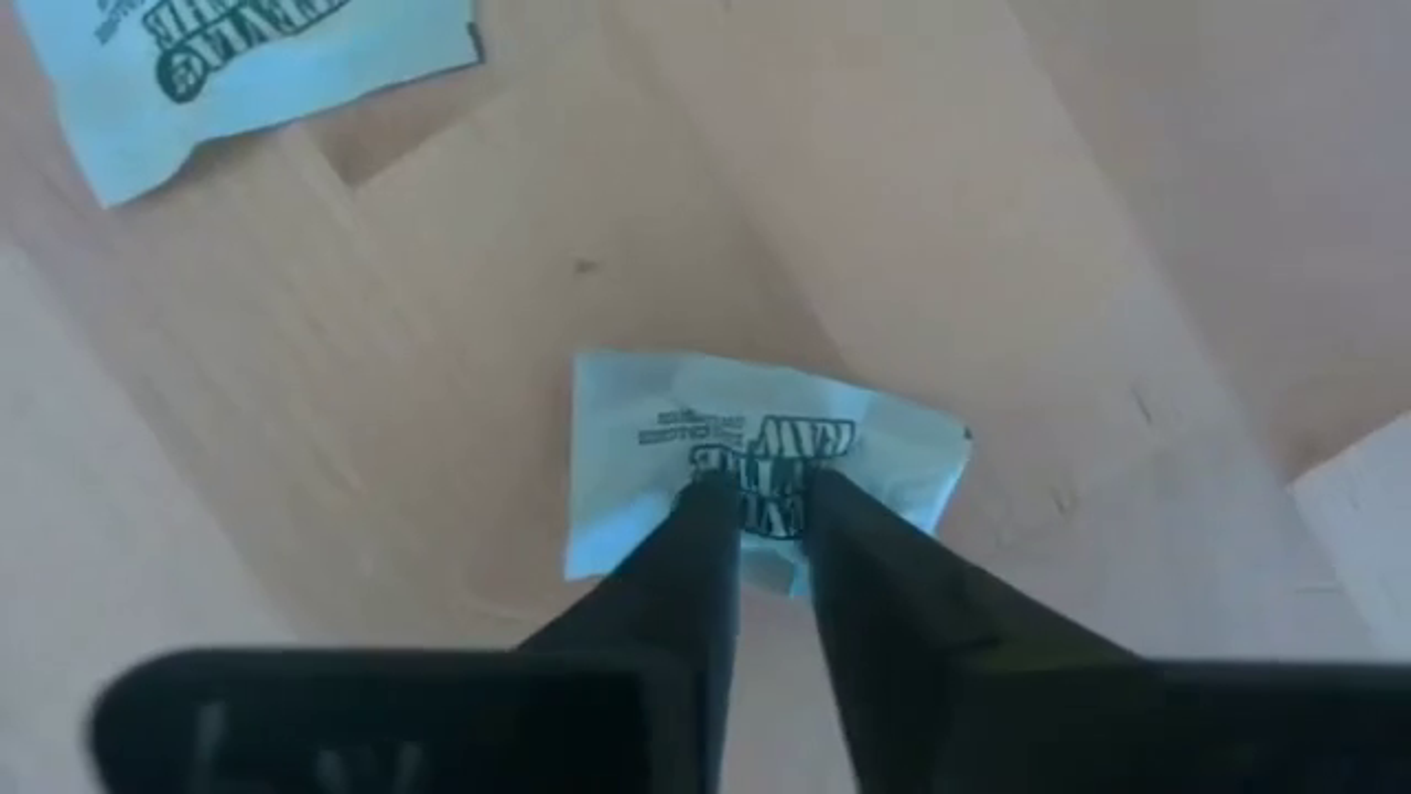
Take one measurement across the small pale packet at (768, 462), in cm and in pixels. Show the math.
Actual size ≈ 3.1 cm
Opposite edges: (759, 584), (776, 367)
Size in pixels = √((776 − 759)² + (584 − 367)²) = 218 px
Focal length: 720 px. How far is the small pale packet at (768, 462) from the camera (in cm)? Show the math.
Depth = focal length × actual size ÷ size in pixels = 720 × 3.1 ÷ 218 = 10.2 cm
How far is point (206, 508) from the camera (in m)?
0.100
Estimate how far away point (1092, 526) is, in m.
0.097
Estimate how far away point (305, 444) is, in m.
0.099
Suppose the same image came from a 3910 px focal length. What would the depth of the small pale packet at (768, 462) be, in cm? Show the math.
Depth = focal length × actual size ÷ size in pixels = 3910 × 3.1 ÷ 218 = 55.6 cm
